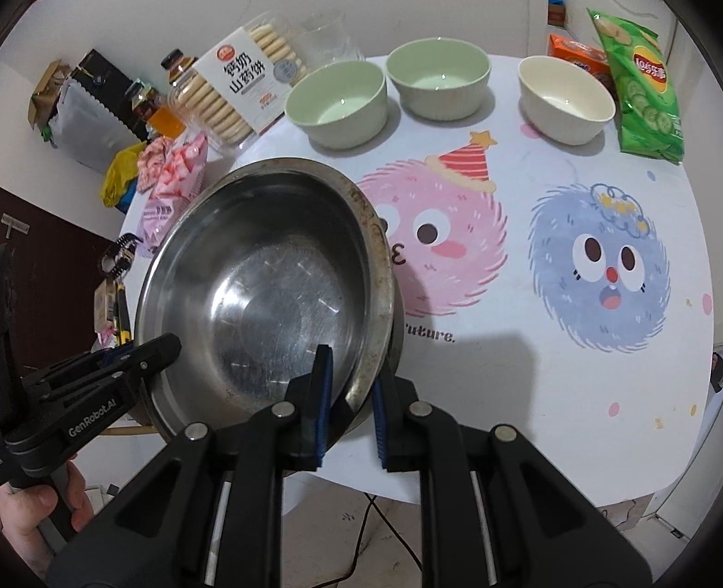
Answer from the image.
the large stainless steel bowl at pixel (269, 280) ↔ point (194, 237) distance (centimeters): 7
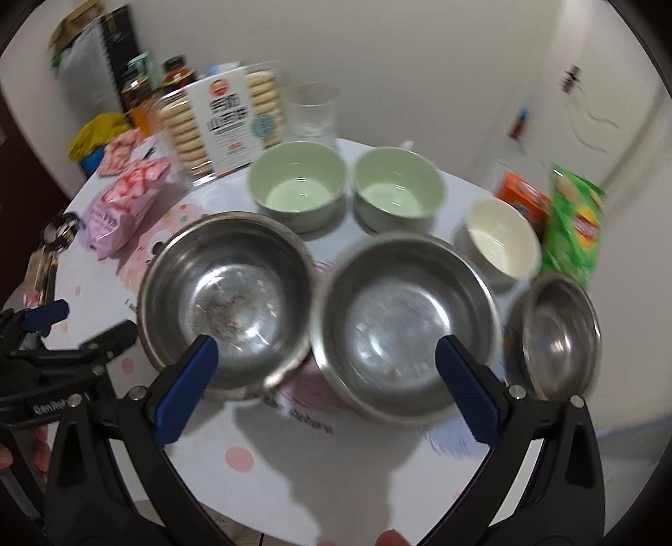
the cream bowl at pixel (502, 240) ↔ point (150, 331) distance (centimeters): 44
